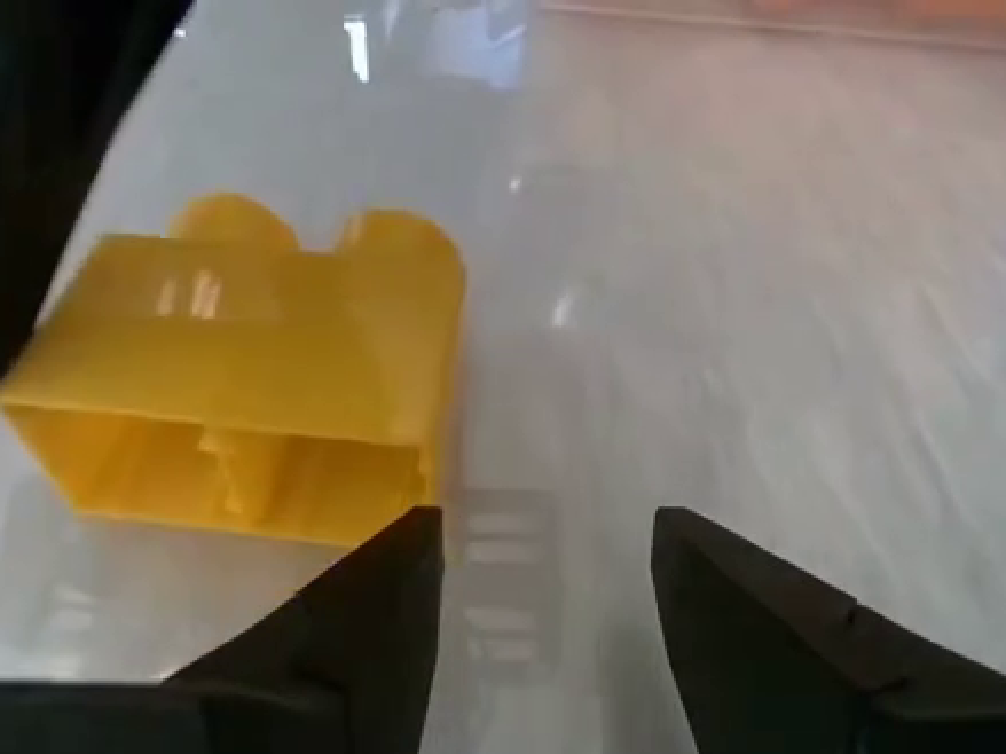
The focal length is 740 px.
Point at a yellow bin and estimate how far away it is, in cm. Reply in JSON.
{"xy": [221, 397], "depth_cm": 10.2}
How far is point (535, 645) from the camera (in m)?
0.117
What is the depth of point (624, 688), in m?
0.113
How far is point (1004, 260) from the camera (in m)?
0.180
